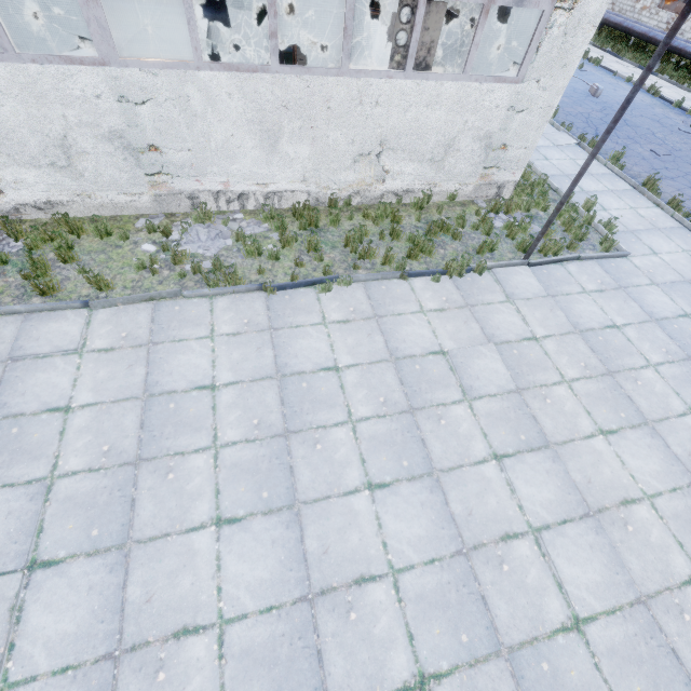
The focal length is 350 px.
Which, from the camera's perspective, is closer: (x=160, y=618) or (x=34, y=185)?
(x=160, y=618)

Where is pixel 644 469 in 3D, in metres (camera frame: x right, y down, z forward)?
(4.62, 1.91, 5.35)

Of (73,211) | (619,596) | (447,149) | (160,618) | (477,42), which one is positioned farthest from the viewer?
(447,149)

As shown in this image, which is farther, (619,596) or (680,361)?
(680,361)

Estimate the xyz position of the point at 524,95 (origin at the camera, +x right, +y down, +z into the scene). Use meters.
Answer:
(4.00, -5.60, 7.74)

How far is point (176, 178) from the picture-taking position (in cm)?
740

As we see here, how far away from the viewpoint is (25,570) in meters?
3.86

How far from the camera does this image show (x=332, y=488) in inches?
185

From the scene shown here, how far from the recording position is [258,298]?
6652 millimetres

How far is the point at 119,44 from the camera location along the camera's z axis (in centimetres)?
919

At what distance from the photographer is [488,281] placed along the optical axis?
766 cm

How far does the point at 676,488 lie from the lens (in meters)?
5.21

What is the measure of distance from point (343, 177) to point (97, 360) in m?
6.40

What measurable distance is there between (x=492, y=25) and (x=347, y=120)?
59.0 ft

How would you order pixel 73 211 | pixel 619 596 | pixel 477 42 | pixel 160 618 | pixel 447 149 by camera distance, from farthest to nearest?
1. pixel 447 149
2. pixel 73 211
3. pixel 477 42
4. pixel 619 596
5. pixel 160 618

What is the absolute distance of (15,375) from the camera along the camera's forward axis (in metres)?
5.22

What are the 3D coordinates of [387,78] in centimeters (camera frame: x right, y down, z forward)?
(83, -531, 687)

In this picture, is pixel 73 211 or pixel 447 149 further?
pixel 447 149

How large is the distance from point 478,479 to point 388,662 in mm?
2434

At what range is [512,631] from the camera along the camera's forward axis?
3982 millimetres

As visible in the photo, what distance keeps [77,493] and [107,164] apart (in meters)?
6.18

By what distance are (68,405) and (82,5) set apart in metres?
5.97

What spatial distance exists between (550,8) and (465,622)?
405 inches
